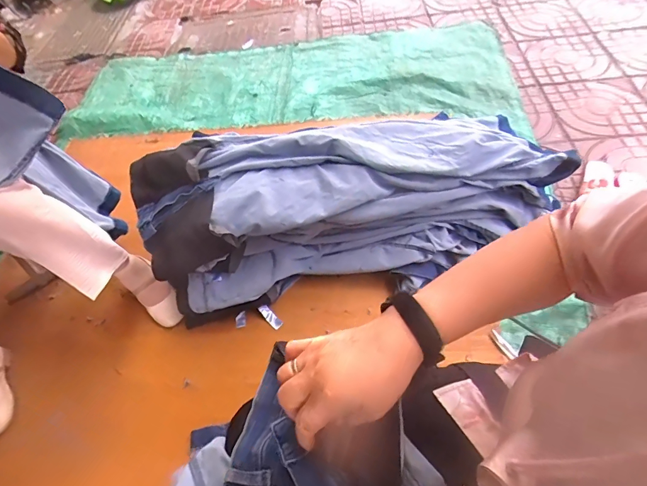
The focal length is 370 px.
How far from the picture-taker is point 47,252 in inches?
28.64

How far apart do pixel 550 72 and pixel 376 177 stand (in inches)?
36.26

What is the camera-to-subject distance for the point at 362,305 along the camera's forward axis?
3.175 feet

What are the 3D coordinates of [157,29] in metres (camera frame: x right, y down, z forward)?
(-0.789, -1.014, 1.772)

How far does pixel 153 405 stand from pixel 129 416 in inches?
2.33

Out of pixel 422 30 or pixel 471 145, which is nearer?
pixel 471 145

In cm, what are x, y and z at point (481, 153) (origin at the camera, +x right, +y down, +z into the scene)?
(35.4, -19.9, 83.3)

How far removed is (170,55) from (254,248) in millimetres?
1215

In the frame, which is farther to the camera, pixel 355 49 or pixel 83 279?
pixel 355 49

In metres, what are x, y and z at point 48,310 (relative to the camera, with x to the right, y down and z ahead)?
(-0.779, 0.190, 1.056)

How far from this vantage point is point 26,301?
1.083m

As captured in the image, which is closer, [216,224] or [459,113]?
[216,224]

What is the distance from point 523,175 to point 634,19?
3.529 ft

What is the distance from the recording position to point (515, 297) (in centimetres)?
35.5

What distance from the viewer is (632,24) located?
1352 mm

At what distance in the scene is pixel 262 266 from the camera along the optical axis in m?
0.943

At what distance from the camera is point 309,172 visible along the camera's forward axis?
2.776ft

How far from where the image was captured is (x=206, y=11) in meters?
1.803

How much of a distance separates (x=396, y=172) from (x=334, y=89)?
698 mm

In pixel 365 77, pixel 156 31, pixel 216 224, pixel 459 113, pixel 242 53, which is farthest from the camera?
pixel 156 31

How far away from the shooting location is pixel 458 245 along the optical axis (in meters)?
0.909

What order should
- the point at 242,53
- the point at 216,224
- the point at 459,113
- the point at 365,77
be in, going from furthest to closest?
the point at 242,53, the point at 365,77, the point at 459,113, the point at 216,224

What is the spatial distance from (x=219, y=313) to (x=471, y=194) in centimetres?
68.7
